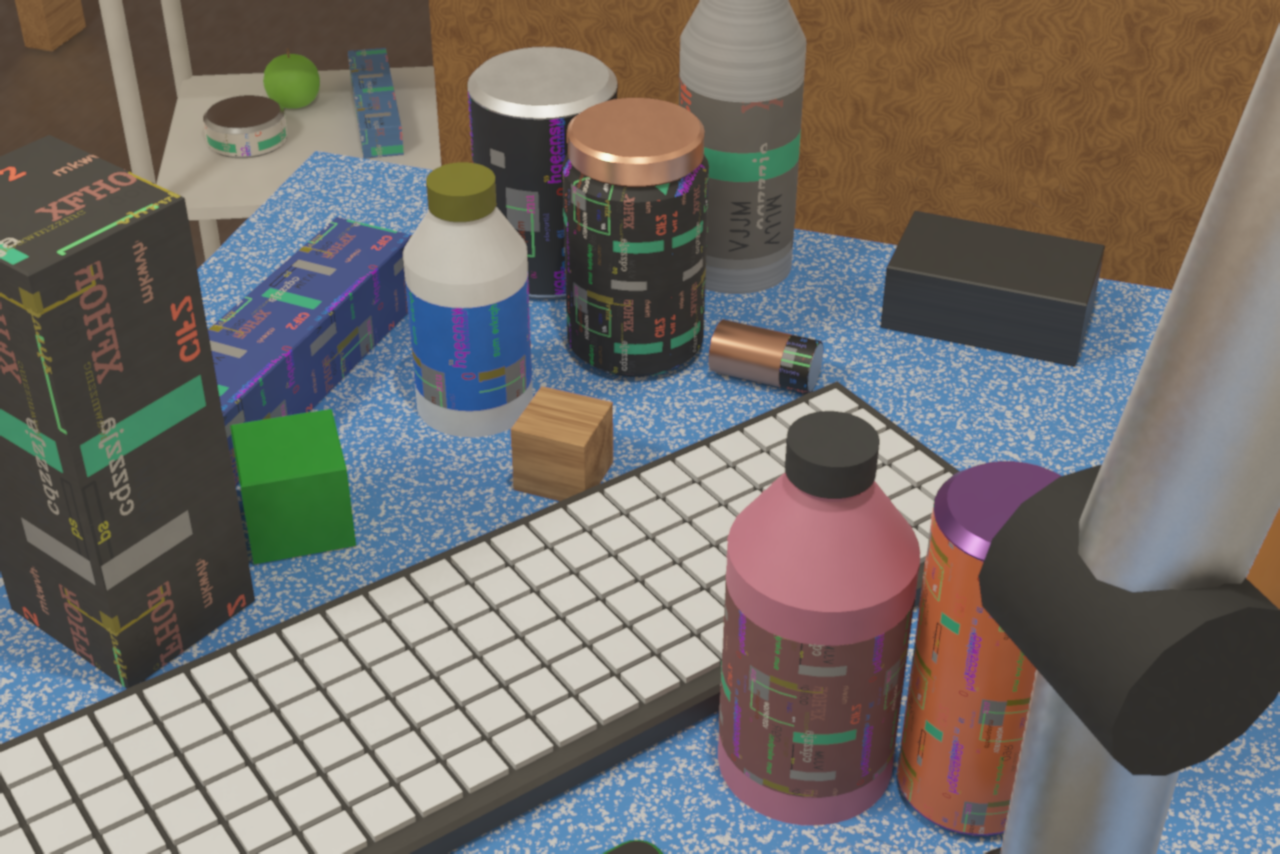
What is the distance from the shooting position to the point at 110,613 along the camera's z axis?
0.65 meters

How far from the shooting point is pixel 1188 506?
42.3 cm

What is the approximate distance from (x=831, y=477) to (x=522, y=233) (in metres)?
0.36

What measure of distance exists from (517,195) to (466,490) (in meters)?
0.17

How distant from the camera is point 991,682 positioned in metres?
0.57

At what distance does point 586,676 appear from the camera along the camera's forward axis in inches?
25.95

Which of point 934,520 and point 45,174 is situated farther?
point 45,174

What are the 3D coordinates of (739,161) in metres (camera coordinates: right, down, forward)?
(0.049, -0.131, 0.858)

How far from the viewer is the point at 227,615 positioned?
0.70 meters

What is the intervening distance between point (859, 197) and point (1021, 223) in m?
0.11

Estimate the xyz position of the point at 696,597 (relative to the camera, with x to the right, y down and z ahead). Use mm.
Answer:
(23, 68, 694)

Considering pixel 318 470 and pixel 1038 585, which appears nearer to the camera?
pixel 1038 585

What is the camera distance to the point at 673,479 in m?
0.75

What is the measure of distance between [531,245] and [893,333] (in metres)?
0.19

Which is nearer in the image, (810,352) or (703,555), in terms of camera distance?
(703,555)

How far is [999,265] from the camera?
2.815 feet

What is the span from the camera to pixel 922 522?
0.74 meters
